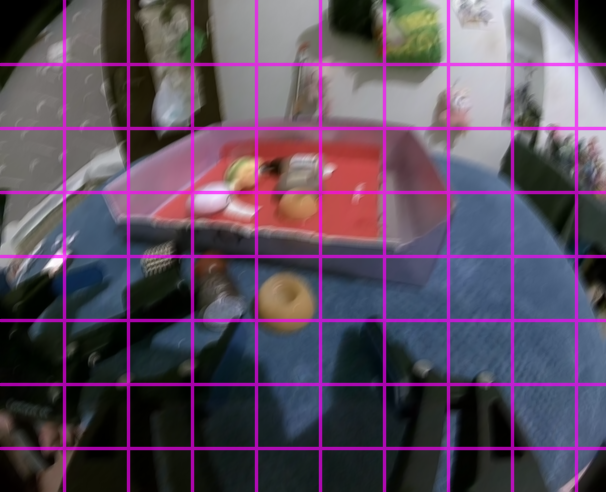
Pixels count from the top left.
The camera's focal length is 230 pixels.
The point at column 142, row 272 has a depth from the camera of 17.8 centimeters.
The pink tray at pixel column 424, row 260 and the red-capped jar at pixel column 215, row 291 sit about 12.6 centimeters from each other.
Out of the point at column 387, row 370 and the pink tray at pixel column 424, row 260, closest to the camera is the point at column 387, row 370.
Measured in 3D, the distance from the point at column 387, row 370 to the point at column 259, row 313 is 8.3 centimeters.
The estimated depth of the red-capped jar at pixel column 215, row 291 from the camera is 12.8 centimeters.
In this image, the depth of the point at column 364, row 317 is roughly 13.7 centimeters.
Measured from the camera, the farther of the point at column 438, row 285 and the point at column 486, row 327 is the point at column 438, row 285.
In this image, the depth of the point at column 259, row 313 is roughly 13.5 centimeters.
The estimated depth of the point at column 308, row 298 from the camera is 13.3 centimeters.
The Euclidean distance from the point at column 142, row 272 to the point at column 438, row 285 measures 25.0 centimeters.
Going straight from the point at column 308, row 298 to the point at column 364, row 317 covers 3.8 centimeters.
